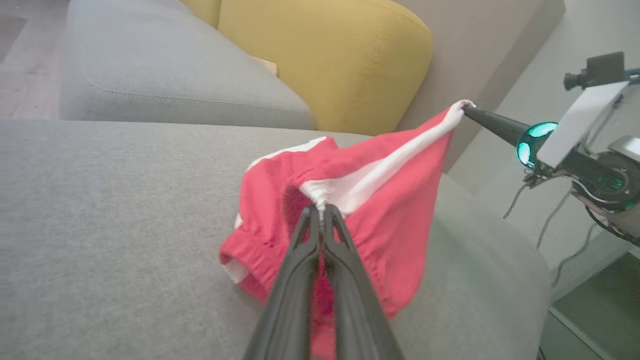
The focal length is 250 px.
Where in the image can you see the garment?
(350, 199)

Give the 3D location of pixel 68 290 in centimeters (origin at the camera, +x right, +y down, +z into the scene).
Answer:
(-14.4, 5.7, 13.2)

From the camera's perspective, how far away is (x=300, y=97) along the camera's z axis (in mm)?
850

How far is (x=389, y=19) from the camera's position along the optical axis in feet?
2.08

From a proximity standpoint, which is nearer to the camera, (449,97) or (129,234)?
(129,234)

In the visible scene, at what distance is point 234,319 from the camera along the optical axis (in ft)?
0.51

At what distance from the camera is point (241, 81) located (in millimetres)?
621

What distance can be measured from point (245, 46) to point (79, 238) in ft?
3.93

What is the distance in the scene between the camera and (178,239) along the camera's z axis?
18.3cm

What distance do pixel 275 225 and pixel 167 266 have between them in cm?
8.1

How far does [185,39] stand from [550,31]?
1165mm

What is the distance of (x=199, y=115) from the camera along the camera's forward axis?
51.8cm

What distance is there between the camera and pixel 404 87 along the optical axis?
2.543 ft

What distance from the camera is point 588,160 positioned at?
0.658ft

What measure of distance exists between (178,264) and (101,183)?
105 millimetres

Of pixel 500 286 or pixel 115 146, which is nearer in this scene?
pixel 115 146

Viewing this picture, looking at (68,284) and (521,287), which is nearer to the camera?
(68,284)

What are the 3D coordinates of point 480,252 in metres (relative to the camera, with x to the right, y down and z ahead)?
(0.237, 0.091, 0.355)
